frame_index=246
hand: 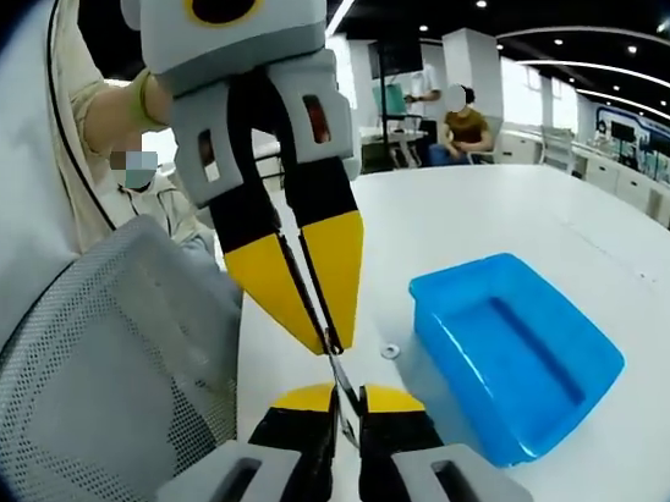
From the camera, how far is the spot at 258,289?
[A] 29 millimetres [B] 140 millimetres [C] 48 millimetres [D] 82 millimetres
D
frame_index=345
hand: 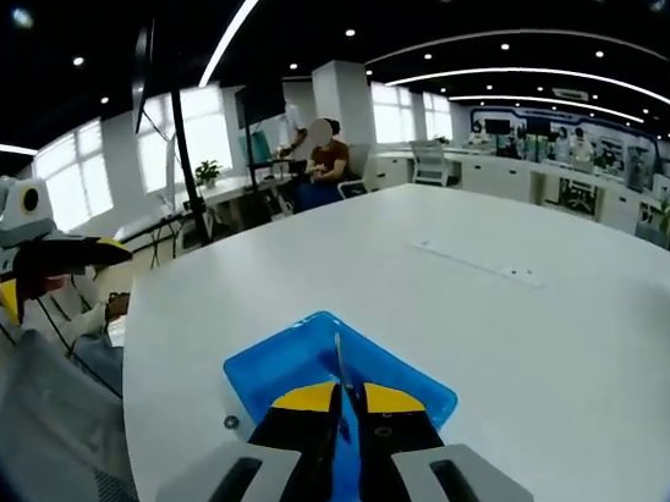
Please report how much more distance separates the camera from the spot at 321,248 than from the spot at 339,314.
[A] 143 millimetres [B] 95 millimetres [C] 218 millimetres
C
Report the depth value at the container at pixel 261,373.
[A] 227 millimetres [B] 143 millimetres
A
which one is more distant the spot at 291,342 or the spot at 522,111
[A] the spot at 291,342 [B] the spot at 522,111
B
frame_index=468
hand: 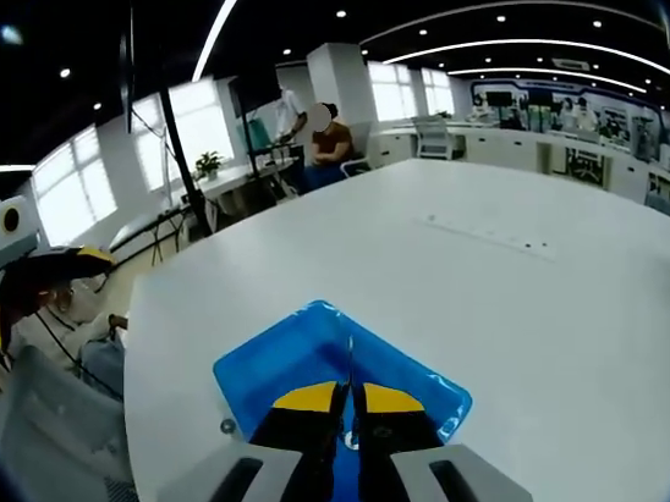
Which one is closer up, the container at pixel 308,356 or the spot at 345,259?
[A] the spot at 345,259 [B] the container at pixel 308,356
B
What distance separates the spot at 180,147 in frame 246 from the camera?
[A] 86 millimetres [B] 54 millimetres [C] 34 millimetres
A
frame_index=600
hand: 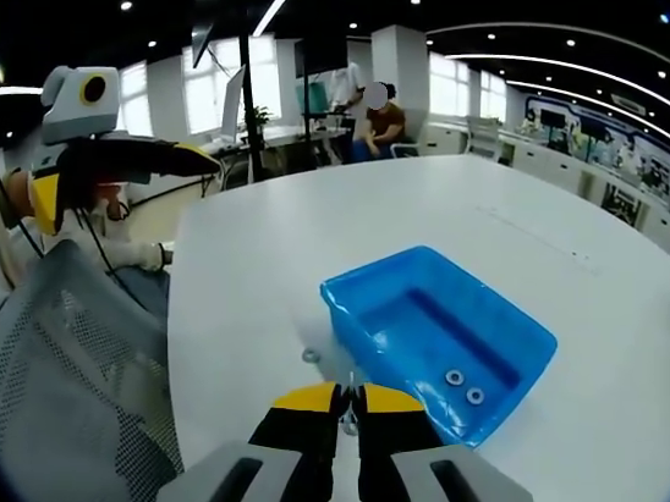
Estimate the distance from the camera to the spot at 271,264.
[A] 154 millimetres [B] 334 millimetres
B
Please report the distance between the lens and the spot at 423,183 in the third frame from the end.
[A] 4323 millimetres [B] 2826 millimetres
B
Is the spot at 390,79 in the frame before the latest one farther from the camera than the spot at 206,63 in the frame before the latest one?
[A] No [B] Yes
B
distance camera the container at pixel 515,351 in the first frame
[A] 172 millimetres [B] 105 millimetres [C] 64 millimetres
A
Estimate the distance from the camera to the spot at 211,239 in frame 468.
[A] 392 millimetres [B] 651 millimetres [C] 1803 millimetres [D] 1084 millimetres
B
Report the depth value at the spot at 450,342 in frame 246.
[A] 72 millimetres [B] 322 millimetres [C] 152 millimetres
C
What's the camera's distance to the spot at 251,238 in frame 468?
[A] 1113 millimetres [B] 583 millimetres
B
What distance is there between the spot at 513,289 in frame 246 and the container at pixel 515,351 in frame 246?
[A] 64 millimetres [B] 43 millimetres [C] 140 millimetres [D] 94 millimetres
A
